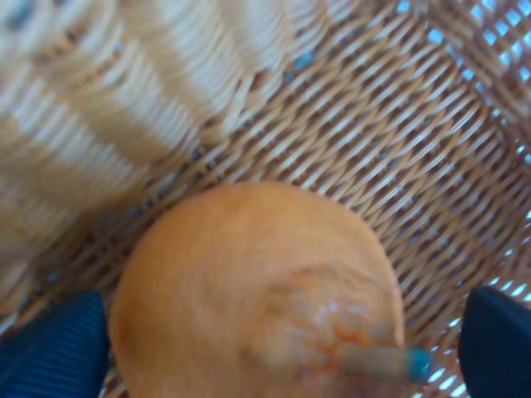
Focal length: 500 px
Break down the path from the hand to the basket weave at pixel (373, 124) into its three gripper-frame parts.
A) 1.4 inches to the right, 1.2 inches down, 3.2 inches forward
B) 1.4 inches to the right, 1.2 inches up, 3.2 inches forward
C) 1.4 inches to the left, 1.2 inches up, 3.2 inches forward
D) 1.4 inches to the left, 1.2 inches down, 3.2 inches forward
B
